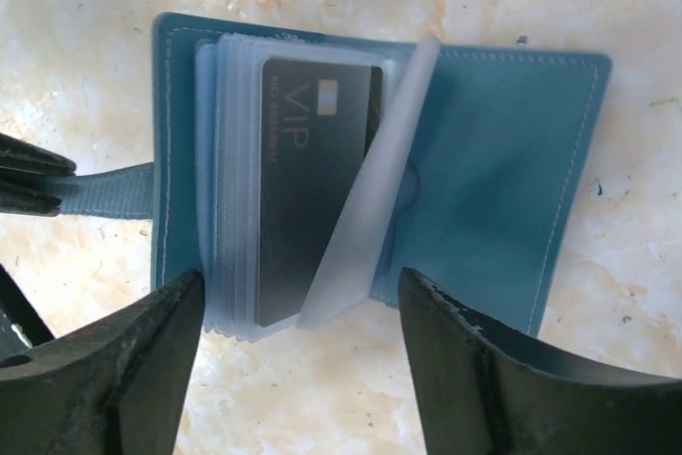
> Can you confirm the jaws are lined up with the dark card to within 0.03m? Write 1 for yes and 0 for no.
0
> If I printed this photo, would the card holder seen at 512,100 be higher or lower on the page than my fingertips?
higher
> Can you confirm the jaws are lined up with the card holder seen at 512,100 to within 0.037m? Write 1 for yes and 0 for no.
0
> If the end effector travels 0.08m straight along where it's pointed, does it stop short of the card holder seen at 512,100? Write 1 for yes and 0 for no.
0
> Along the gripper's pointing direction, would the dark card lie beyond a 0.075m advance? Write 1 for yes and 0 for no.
0
